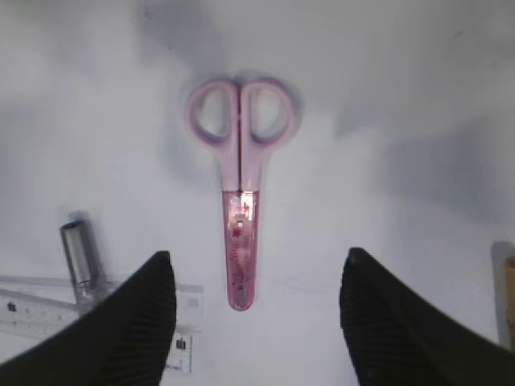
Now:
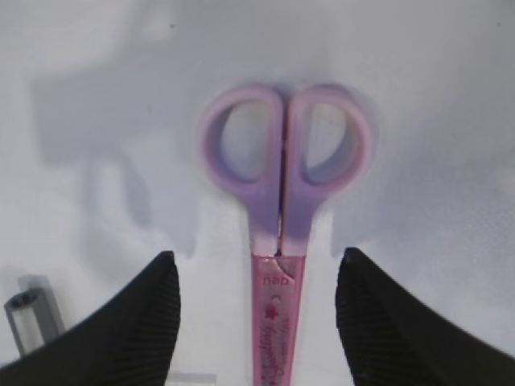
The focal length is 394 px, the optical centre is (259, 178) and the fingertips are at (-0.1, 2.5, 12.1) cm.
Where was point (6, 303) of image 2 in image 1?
[60, 227]
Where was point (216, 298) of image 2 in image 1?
[200, 225]
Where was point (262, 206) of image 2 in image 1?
[227, 158]
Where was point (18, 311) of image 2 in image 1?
[68, 231]
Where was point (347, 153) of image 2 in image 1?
[280, 121]
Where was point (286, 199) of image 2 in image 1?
[243, 153]
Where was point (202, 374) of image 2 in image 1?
[194, 285]
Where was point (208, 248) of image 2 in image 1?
[190, 186]
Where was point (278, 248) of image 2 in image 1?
[239, 186]
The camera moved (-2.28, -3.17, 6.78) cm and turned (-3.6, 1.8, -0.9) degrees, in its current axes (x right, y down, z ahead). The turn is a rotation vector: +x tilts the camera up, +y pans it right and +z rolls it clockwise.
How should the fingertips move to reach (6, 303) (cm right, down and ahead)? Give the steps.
Same point in image 1: (60, 227)
Lens distortion: small
With the camera's turn undone = (60, 227) rotated by (3.6, -1.8, 0.9) degrees = (45, 199)
Disparity in y = 199 - 303 = -104 px
Pixels from centre = 199 - 178 = 21 px
Depth = (focal length × move down - pixels from centre × move ahead) / disparity = (394 × (-3.17) - 21 × 6.78) / (-104) = (-1248.98 - 142.38) / (-104) = -1391.36 / (-104) = 13.4 cm
Right of the camera = (x - centre x) × depth / focal length = (6 - 259) × 13.4 / 394 = -8.6 cm
Down from the camera = (y - centre y) × depth / focal length = (303 - 178) × 13.4 / 394 = 4.3 cm
From the fingertips = (right, down, depth) - fingertips = (-8.6, 4.3, 13.4) - (-0.1, 2.5, 12.1) = (-8.5, 1.8, 1.3) cm
Between the fingers? no
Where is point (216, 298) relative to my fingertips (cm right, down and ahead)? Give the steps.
Same point in image 1: (200, 225)
Lens distortion: small
With the camera's turn undone = (200, 225) rotated by (3.6, -1.8, 0.9) degrees = (187, 199)
Disparity in y = 199 - 298 = -99 px
Pixels from centre = 199 - 178 = 21 px
Depth = (focal length × move down - pixels from centre × move ahead) / disparity = (394 × (-3.17) - 21 × 6.78) / (-99) = (-1248.98 - 142.38) / (-99) = -1391.36 / (-99) = 14.1 cm
Right of the camera = (x - centre x) × depth / focal length = (216 - 259) × 14.1 / 394 = -1.5 cm
Down from the camera = (y - centre y) × depth / focal length = (298 - 178) × 14.1 / 394 = 4.3 cm
From the fingertips = (right, down, depth) - fingertips = (-1.5, 4.3, 14.1) - (-0.1, 2.5, 12.1) = (-1.4, 1.8, 2.0) cm
Between the fingers? no
